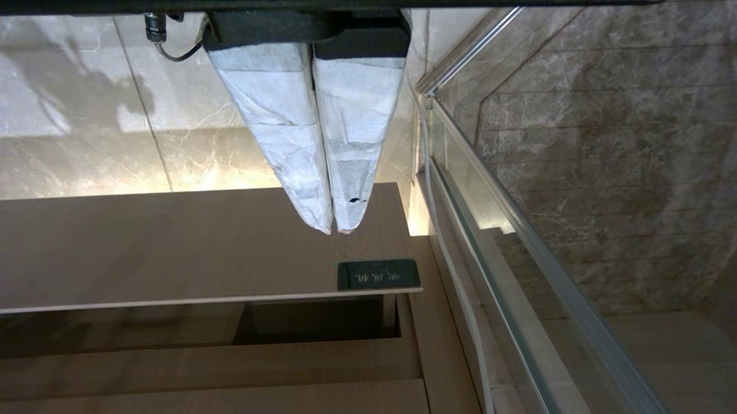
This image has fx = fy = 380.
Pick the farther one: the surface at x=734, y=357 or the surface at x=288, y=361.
The surface at x=734, y=357 is the more distant one.
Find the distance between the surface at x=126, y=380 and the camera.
Looks like 17.2 inches.
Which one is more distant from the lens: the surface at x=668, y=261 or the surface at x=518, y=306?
The surface at x=668, y=261 is further.
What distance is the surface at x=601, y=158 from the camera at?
About 27.4 inches from the camera.
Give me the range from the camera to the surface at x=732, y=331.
It's roughly 32.6 inches from the lens.
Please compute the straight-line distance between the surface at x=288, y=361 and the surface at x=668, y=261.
33.9 inches
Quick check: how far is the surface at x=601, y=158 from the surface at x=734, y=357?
Roughly 21.1 inches in a straight line.
